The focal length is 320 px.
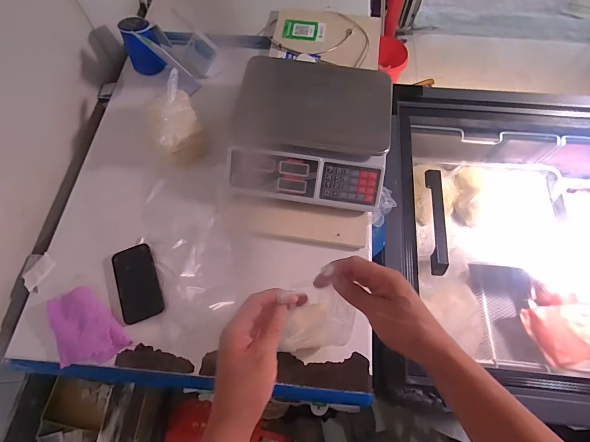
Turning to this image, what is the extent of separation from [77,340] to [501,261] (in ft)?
4.858

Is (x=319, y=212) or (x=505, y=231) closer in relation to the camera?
(x=319, y=212)

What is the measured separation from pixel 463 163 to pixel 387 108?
0.463m

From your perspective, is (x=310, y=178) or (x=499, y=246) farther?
(x=499, y=246)

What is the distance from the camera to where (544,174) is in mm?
1034

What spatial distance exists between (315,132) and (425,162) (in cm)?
53.7

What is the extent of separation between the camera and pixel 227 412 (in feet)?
1.057

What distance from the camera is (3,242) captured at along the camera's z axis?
70.1 cm

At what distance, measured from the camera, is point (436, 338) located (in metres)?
0.341

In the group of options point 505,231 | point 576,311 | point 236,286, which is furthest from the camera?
point 505,231

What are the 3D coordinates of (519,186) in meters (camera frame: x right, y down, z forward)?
(0.800, -0.123, 1.148)

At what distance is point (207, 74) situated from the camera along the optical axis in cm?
88.1

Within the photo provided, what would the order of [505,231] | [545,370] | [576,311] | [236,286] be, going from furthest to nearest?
[505,231] → [576,311] → [545,370] → [236,286]

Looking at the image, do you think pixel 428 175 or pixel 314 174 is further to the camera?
pixel 428 175

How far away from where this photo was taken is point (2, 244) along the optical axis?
698 millimetres

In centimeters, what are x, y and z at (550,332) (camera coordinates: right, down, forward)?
(72.0, 31.3, 90.7)

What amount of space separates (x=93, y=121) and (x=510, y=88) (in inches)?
104.39

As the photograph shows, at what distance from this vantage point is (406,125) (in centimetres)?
91.0

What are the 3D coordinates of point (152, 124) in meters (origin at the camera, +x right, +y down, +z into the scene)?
(-0.335, -0.226, 0.755)

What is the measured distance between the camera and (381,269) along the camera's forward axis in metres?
0.381

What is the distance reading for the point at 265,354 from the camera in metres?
0.350

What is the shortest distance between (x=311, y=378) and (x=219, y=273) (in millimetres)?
270

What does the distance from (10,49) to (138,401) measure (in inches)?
39.43
